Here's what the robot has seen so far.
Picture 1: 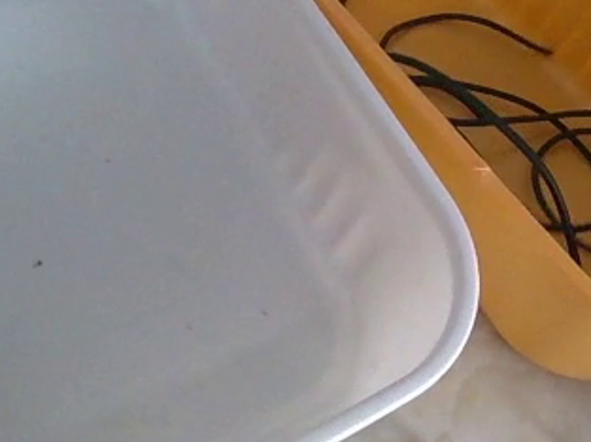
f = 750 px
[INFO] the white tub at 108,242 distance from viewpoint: 26.3 cm
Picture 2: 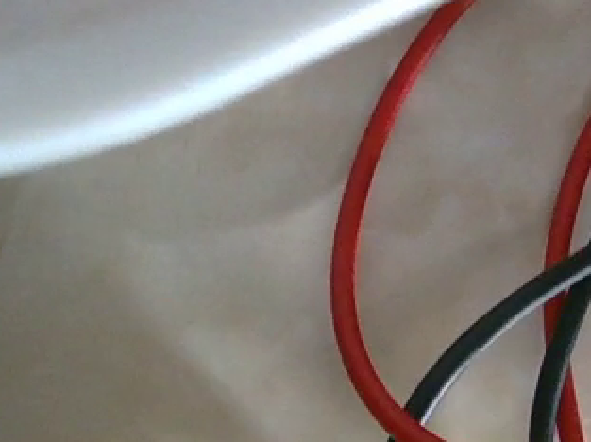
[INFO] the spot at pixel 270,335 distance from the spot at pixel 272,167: 2.2 cm
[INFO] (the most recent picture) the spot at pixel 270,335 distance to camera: 9.8 cm
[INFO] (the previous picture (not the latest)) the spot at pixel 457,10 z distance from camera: 38.4 cm
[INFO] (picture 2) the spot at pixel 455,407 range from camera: 10.2 cm
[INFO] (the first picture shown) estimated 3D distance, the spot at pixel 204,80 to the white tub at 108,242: 8.7 cm
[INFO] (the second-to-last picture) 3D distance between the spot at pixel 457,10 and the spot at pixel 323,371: 21.9 cm
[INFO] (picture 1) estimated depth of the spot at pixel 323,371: 25.6 cm
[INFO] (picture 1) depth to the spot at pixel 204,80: 31.3 cm
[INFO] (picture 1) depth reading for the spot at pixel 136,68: 30.9 cm
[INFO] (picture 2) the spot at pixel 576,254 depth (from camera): 10.3 cm
